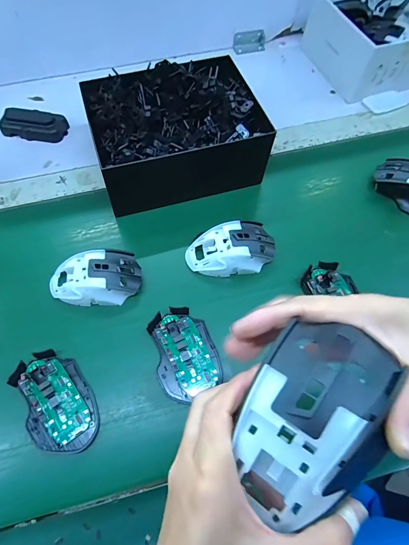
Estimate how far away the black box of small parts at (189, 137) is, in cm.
45.8
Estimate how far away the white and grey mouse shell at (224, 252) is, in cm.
40.9
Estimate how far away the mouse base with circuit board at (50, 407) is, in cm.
34.6
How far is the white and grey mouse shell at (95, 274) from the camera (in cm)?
39.7
